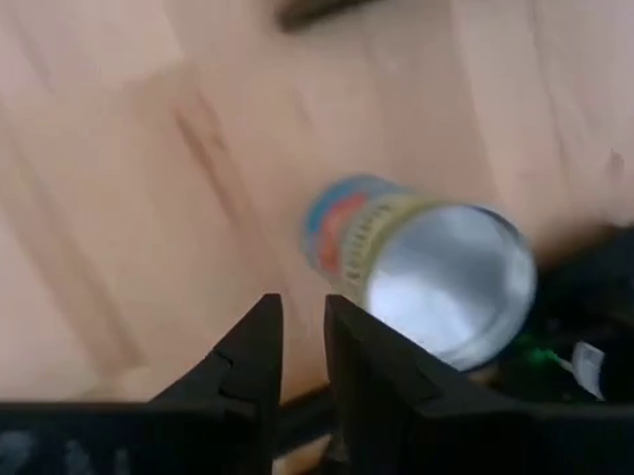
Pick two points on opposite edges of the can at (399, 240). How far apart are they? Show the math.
Real size: about 11.3 cm
Edge pixels: (324, 192), (523, 321)
Size in the image = sqrt((523 - 324)^2 + (321 - 192)^2) = 237 px
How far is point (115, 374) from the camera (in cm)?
25.6
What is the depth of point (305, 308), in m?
0.260
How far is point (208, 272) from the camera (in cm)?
24.7
